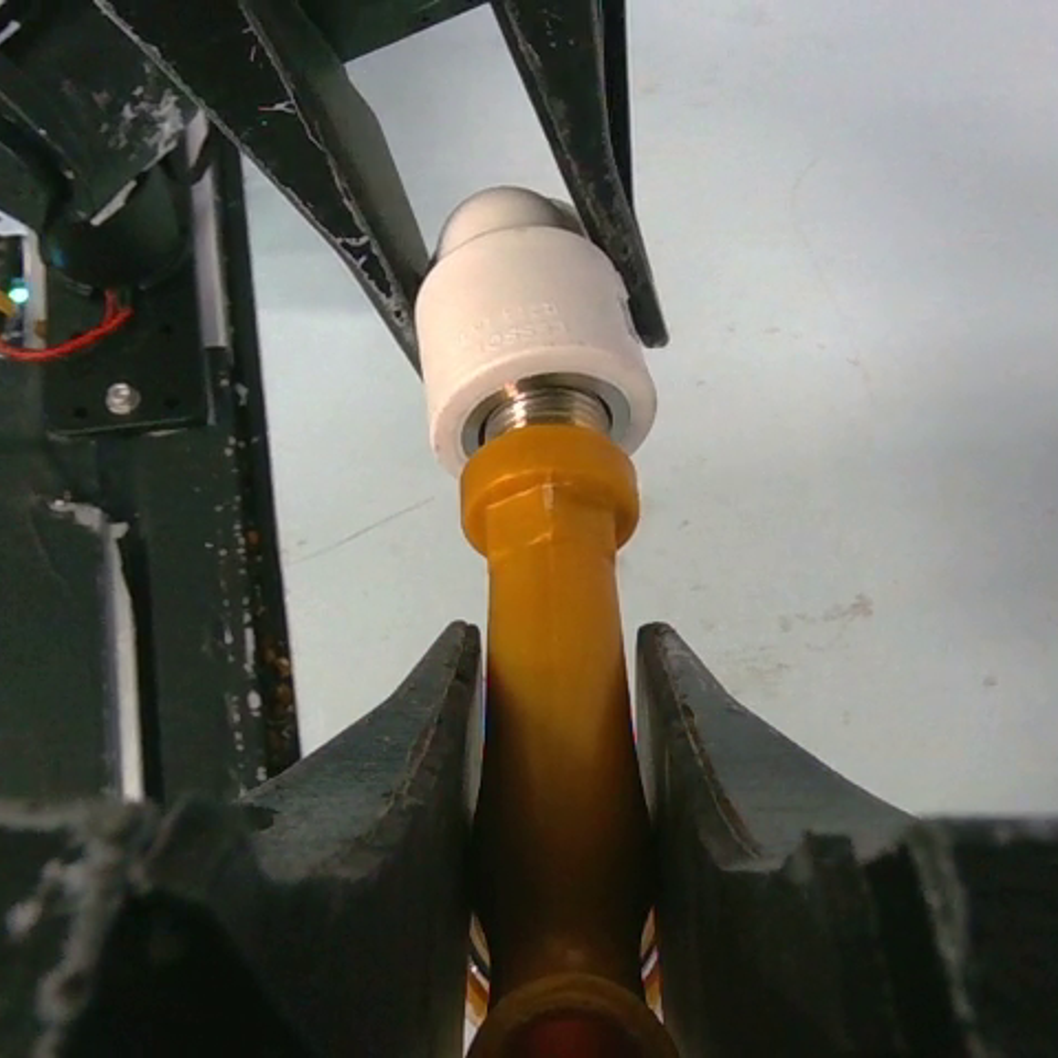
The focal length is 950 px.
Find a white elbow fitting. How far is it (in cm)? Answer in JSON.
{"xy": [521, 307], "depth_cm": 14.7}
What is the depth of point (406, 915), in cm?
7.5
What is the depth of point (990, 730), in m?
0.45
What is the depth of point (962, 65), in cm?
61.0
